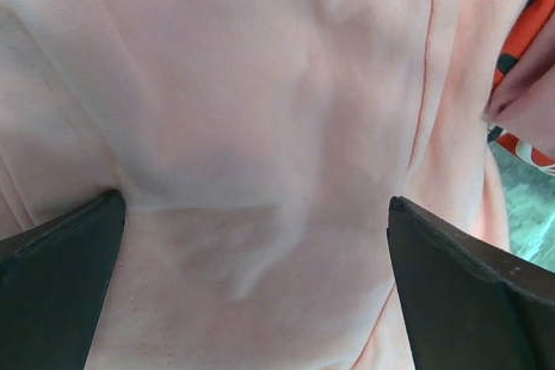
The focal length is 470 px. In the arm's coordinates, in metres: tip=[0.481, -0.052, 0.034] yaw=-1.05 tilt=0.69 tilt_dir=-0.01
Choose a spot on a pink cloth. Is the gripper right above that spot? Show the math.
Pink cloth: pixel (250, 45)
Spot straight below the gripper: (246, 199)
Offset right in the image ≈ 0.001 m
Offset up in the image ≈ 0.049 m
Image right, in the arm's axes = (cos(yaw), sin(yaw)) = (cos(-1.05), sin(-1.05)) = (0.498, -0.867)
Image up, in the arm's axes = (-sin(yaw), cos(yaw)) = (0.867, 0.498)
Move = offset right × image right + offset up × image up = 0.001 × (0.498, -0.867) + 0.049 × (0.867, 0.498) = (0.043, 0.024) m
Target = tip + move = (0.481, -0.052) + (0.043, 0.024) = (0.524, -0.028) m
Distance to move = √(0.043² + 0.024²) = 0.049 m
Lined up (within 0.02 m)? 0.049 ≥ 0.02, so no
